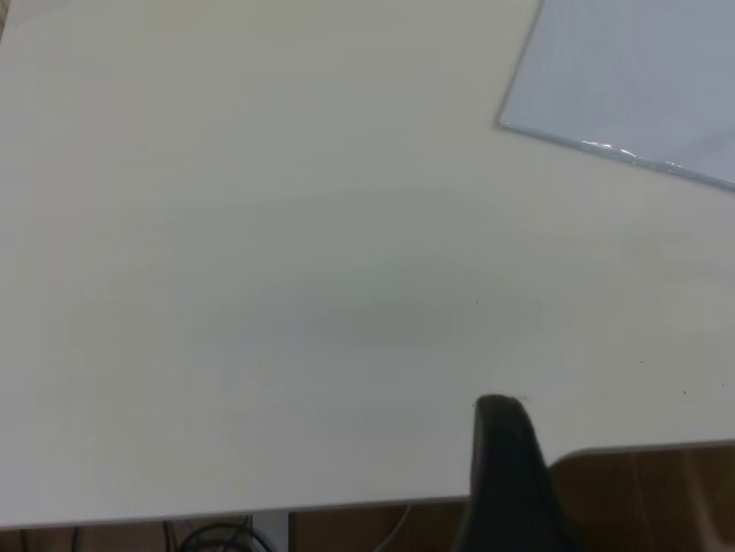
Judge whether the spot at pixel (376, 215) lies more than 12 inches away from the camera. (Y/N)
Y

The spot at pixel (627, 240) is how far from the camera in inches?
20.6 inches

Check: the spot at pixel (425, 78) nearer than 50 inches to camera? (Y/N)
Y

